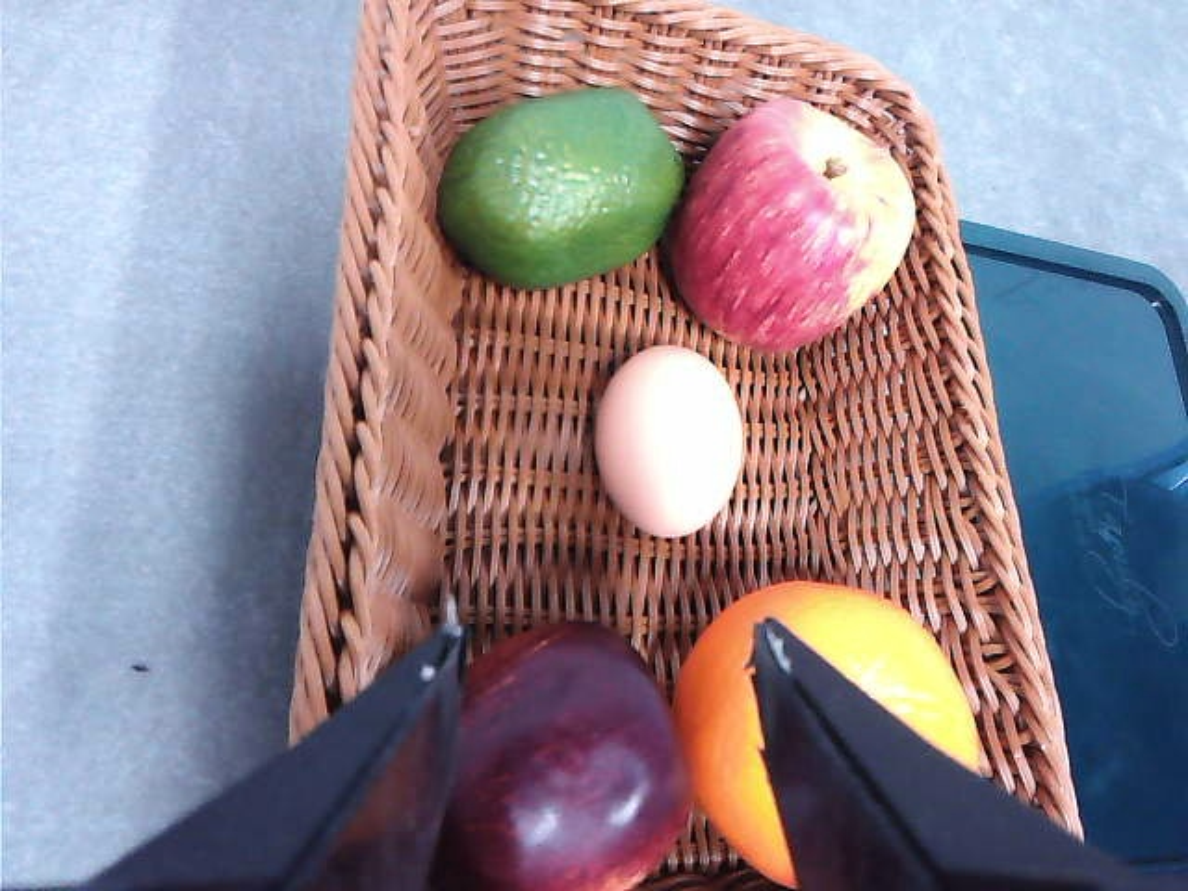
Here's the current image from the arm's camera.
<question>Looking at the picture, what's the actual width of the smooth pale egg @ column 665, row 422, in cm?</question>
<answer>4.4 cm</answer>
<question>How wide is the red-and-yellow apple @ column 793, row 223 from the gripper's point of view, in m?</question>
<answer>0.068 m</answer>
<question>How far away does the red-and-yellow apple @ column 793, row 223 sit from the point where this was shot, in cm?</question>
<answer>24.5 cm</answer>
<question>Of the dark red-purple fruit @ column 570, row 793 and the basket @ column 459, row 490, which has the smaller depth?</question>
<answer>The dark red-purple fruit</answer>
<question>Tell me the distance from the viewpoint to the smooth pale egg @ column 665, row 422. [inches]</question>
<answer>9.5 in</answer>
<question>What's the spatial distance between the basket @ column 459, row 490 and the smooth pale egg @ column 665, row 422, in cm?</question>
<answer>6.4 cm</answer>
